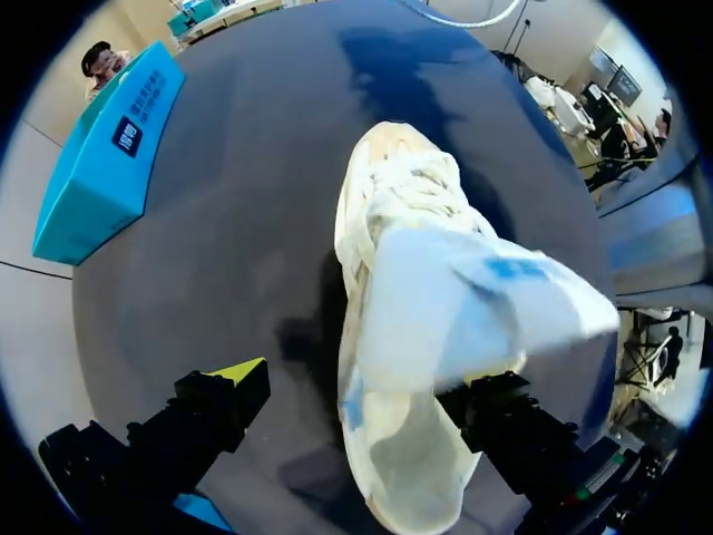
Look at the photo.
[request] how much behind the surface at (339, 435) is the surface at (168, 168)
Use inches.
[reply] Approximately 1.9 inches
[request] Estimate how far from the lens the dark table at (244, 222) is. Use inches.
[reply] Approximately 8.3 inches
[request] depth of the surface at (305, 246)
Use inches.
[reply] Approximately 8.0 inches
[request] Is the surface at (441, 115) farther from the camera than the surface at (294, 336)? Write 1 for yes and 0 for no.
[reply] 1
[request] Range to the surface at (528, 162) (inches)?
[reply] Approximately 8.3 inches
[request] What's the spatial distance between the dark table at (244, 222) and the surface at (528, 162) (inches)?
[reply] Approximately 13.3 inches
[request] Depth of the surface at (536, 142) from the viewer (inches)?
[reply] Approximately 8.5 inches
